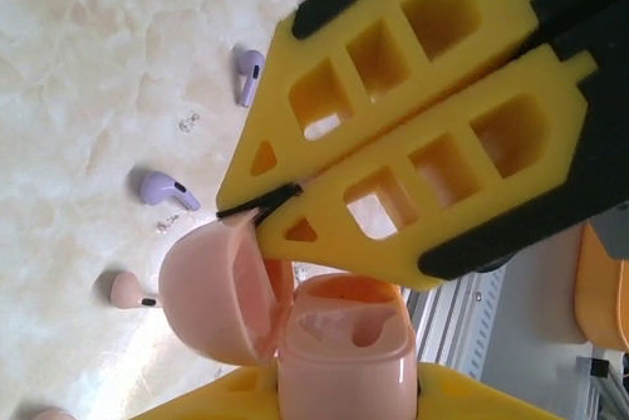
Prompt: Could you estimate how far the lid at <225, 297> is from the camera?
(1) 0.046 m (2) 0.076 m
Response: (2)

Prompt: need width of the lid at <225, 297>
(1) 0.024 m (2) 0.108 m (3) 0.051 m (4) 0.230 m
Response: (1)

